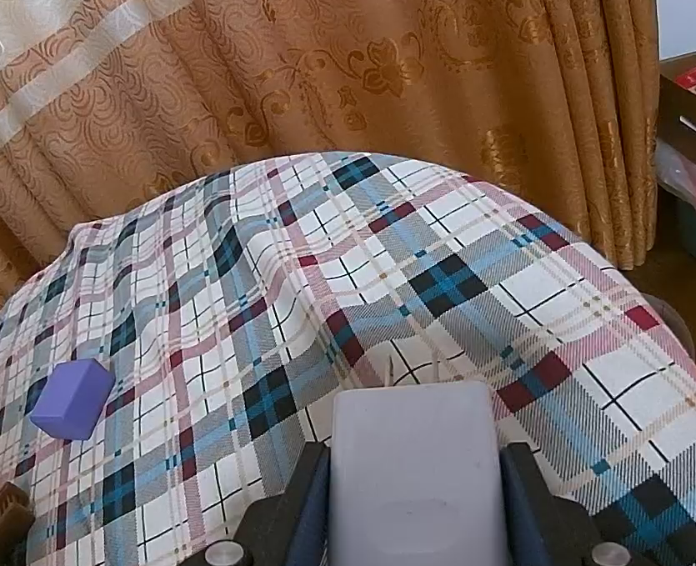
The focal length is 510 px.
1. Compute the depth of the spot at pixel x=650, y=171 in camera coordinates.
That's 70.1 cm.
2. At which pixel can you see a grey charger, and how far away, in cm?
x=416, y=501, 10.0 cm
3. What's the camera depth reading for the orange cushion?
I can't answer that: there isn't an orange cushion in the photo.
